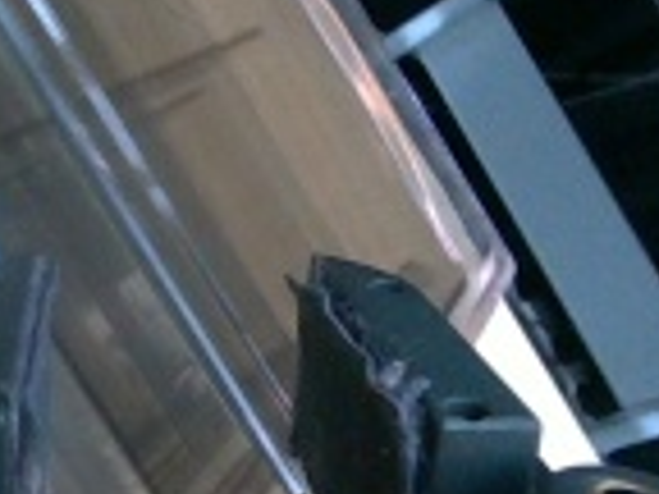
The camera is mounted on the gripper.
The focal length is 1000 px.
distance from camera to the spot at pixel (533, 180)? Answer in centimeters.
Answer:
Roughly 179.3 cm from the viewpoint.
how far the spot at pixel (414, 317) from the spot at pixel (533, 180)
Answer in centimeters.
Answer:
Straight line: 173.1 cm.
In three-dimensional space, how far apart are the spot at pixel (469, 404) and the spot at pixel (267, 70)? Answer in centimeters.
Answer:
They're about 17.3 cm apart.
How much extra distance from the camera does the spot at pixel (592, 38) have compared with the spot at pixel (414, 317)? Answer in centimeters.
Answer:
My estimate is 175.2 cm.
